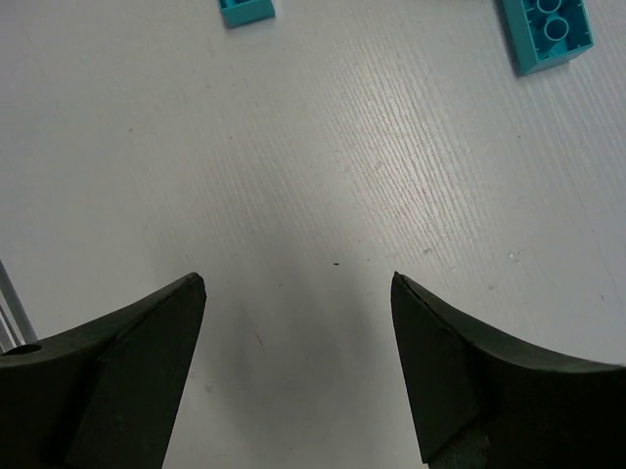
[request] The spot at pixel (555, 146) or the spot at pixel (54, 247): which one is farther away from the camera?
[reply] the spot at pixel (54, 247)
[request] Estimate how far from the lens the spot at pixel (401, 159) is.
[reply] around 249 millimeters
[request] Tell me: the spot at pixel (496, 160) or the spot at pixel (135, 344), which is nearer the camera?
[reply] the spot at pixel (135, 344)
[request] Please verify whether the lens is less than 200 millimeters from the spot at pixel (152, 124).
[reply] no
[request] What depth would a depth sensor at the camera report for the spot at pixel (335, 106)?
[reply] around 251 millimeters
